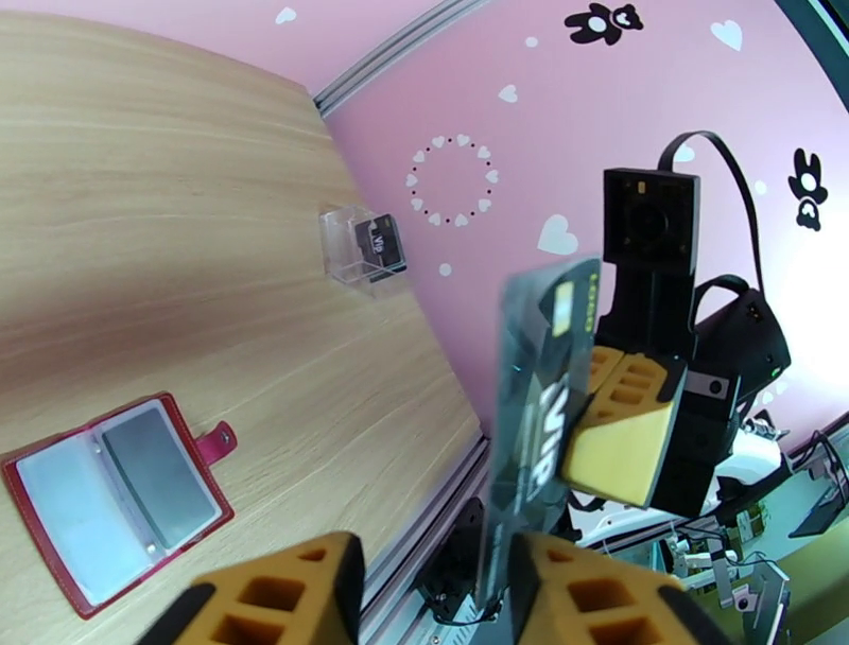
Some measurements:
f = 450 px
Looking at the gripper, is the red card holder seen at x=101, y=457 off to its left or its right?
My answer: left.
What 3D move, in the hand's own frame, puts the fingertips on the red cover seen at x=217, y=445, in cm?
Measured from the fingertips in the tool frame, the red cover seen at x=217, y=445 lies 15.8 cm left, 12.4 cm down and 16.5 cm forward.
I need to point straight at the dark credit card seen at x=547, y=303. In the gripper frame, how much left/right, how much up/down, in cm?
It's 2.1 cm right and 5.0 cm up in the gripper's frame.
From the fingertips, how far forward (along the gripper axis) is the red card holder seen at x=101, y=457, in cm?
9.5 cm ahead.
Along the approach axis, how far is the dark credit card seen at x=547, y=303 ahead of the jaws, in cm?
Something like 2.0 cm.
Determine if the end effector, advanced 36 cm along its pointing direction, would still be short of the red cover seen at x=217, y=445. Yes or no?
no
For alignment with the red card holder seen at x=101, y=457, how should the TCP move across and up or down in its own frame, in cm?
To center the red card holder seen at x=101, y=457 on the tool axis, the gripper moves 20.9 cm left and 8.3 cm down.
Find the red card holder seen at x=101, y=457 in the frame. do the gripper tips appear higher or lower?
In the frame, the gripper tips appear lower than the red card holder seen at x=101, y=457.
